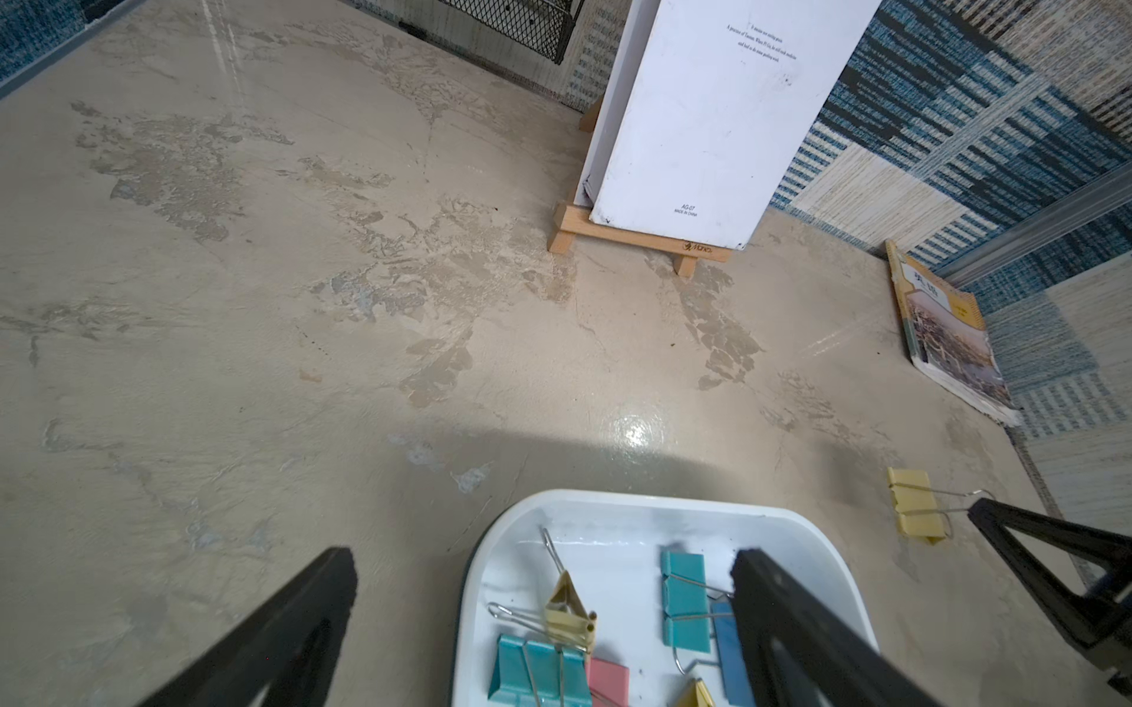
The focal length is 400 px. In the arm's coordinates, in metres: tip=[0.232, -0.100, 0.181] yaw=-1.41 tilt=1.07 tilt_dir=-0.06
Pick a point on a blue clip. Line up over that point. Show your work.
Blue clip: at (540, 668)
Going straight down, the gripper lands at: (466, 583)
Offset right in the picture ~ 0.053 m
Offset up in the picture ~ -0.033 m
Picture right, in the arm's axes = (cos(yaw), sin(yaw)) = (cos(-1.41), sin(-1.41)) = (0.160, -0.987)
Picture up, in the arm's axes = (-sin(yaw), cos(yaw)) = (0.987, 0.160)
Move = offset right * picture right + offset up * picture up = 0.053 * (0.160, -0.987) + (-0.033) * (0.987, 0.160) = (-0.024, -0.058) m
Goal = tip + move = (0.232, -0.100) + (-0.024, -0.058) = (0.208, -0.158) m
Distance to move = sqrt((-0.024)**2 + (-0.058)**2) = 0.063 m
Lined up before the move (within 0.02 m)? 0.063 >= 0.02, so no
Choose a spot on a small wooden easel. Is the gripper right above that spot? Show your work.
Small wooden easel: at (572, 217)
Going straight down, the gripper lands at: (466, 583)
Offset right in the picture ~ 0.067 m
Offset up in the picture ~ 0.255 m
Picture right, in the arm's axes = (cos(yaw), sin(yaw)) = (cos(-1.41), sin(-1.41)) = (0.160, -0.987)
Picture up, in the arm's axes = (-sin(yaw), cos(yaw)) = (0.987, 0.160)
Move = offset right * picture right + offset up * picture up = 0.067 * (0.160, -0.987) + 0.255 * (0.987, 0.160) = (0.262, -0.025) m
Goal = tip + move = (0.232, -0.100) + (0.262, -0.025) = (0.494, -0.125) m
Distance to move = sqrt(0.262**2 + (-0.025)**2) = 0.263 m
Lined up (within 0.02 m)? 0.263 >= 0.02, so no
